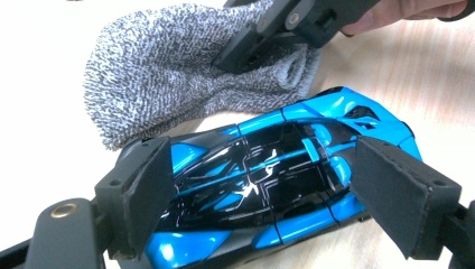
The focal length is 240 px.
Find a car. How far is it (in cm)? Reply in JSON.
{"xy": [264, 196], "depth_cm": 8.6}
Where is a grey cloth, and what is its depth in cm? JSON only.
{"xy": [156, 85], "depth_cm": 11.1}
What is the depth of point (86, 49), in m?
0.196
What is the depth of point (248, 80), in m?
0.146
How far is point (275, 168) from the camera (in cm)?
9.0
